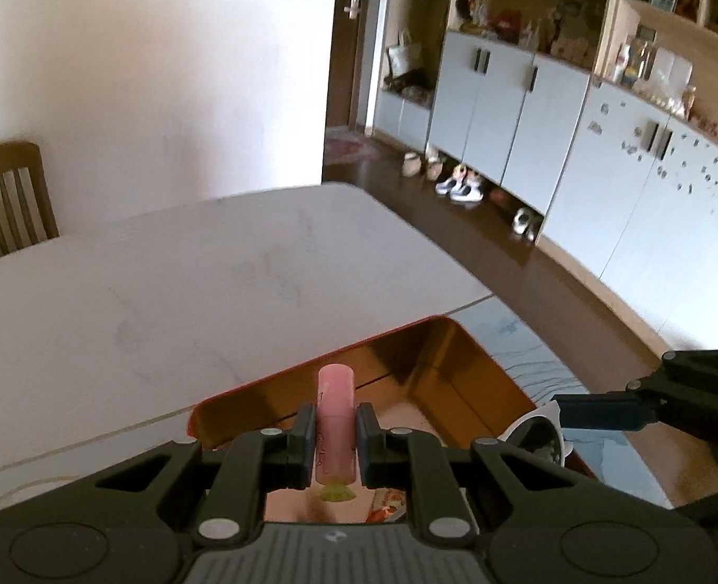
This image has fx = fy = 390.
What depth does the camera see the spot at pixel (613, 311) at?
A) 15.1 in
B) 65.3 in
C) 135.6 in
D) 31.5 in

B)

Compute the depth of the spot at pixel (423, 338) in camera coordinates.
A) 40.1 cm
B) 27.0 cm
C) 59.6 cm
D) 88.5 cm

B)

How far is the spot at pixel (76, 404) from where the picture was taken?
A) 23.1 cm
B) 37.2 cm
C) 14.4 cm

A)

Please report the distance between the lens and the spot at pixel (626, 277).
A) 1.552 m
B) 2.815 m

A)

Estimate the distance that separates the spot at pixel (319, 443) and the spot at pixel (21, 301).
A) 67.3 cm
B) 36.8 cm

B)

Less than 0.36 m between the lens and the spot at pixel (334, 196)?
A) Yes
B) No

B)

